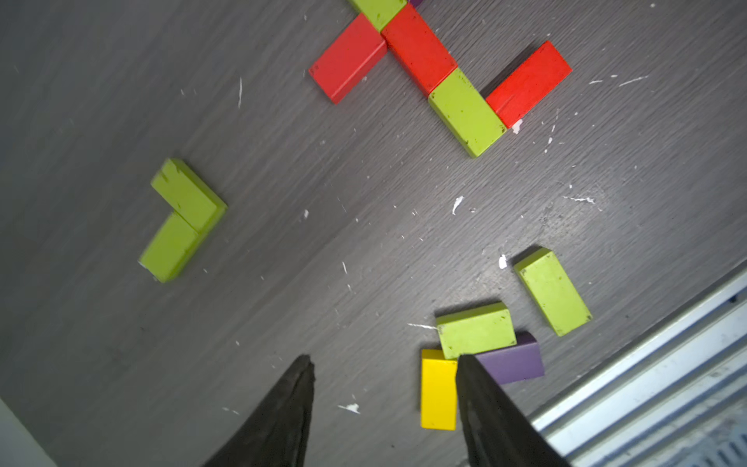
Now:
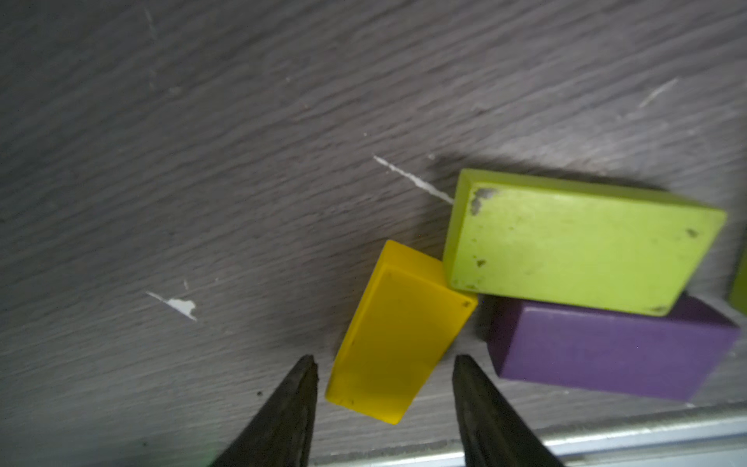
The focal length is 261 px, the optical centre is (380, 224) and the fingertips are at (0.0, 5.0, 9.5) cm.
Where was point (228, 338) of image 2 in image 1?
[374, 417]
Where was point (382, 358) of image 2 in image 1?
[436, 397]
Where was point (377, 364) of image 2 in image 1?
[436, 400]
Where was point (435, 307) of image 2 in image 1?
[445, 369]
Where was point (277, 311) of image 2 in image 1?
[391, 395]
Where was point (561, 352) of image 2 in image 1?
[494, 369]
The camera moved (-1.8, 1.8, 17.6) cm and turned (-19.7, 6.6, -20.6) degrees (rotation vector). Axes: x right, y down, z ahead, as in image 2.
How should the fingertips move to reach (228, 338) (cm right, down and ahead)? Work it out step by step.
In image 1: (374, 417)
Lens distortion: small, but non-square pixels can throw off triangulation
Depth by eye ≈ 10.8 cm
Right of the camera ≈ -6.3 cm
Down from the camera ≈ 4.4 cm
From the fingertips = (right, down, depth) − fingertips = (-6.3, 4.4, 10.8) − (0.0, 5.0, 9.5) = (-6.3, -0.6, 1.3) cm
Would the fingertips close on that exact spot? no
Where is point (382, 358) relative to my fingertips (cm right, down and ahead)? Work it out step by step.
In image 1: (436, 397)
Lens distortion: small, but non-square pixels can throw off triangulation
Depth by eye ≈ 8.5 cm
Right of the camera ≈ 0.1 cm
Down from the camera ≈ 4.1 cm
From the fingertips = (right, down, depth) − fingertips = (0.1, 4.1, 8.5) − (0.0, 5.0, 9.5) = (0.1, -0.9, -1.0) cm
Would the fingertips close on that exact spot? maybe
